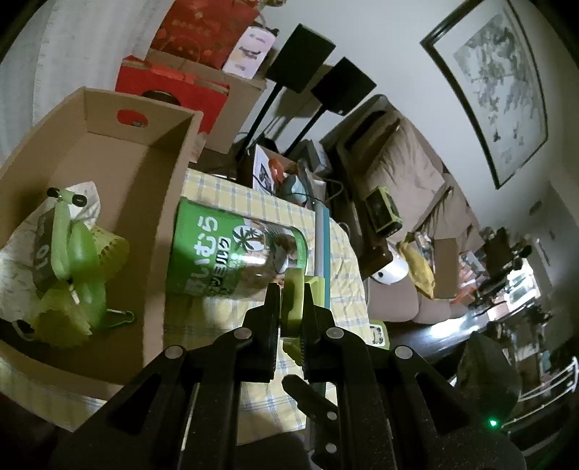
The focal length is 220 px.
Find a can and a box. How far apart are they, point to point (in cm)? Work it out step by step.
Can: at (217, 250), depth: about 18.8 cm
Box: at (119, 152), depth: about 26.5 cm
Difference across the image: about 25.3 cm
Depth difference = 26.5 - 18.8 = 7.7 cm
Total distance = sqrt(difference across the image^2 + depth difference^2) = sqrt(25.3^2 + 7.7^2) = 26.4 cm
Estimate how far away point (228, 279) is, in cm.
19.8
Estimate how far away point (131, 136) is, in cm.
28.0
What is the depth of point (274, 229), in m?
0.239
